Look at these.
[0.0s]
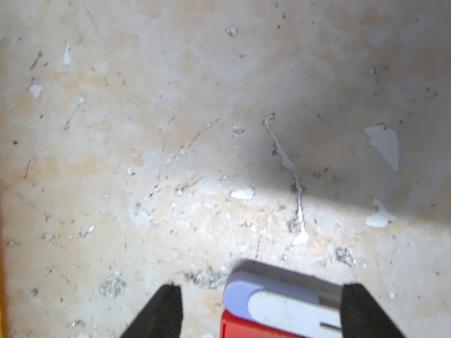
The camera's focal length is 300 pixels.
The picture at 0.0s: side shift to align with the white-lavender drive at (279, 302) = right by 1.4 cm
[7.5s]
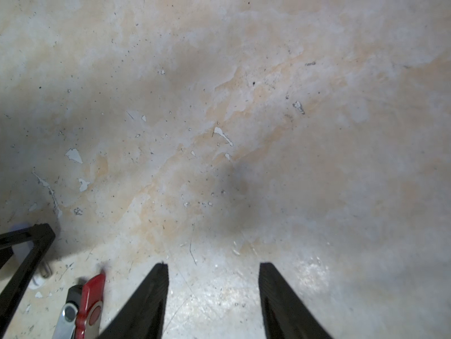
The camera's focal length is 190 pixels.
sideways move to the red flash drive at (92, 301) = left by 9.1 cm
